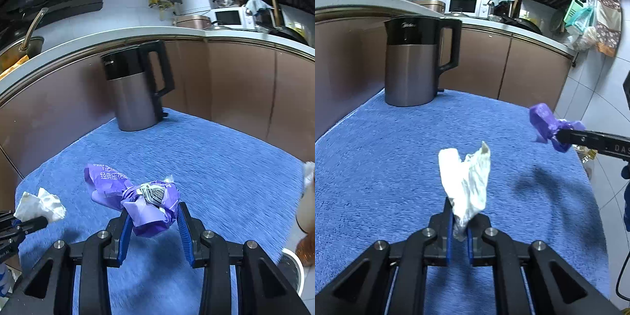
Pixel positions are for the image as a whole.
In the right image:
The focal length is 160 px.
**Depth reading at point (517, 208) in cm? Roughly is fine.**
20 centimeters

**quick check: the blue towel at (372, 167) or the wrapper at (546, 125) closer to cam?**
the wrapper

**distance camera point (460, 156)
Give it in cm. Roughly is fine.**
26 centimeters

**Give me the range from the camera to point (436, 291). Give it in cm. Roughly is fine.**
11 centimeters

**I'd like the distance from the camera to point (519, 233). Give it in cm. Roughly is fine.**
17 centimeters

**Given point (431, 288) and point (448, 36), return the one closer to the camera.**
point (431, 288)

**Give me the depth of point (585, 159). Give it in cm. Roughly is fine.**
69 centimeters

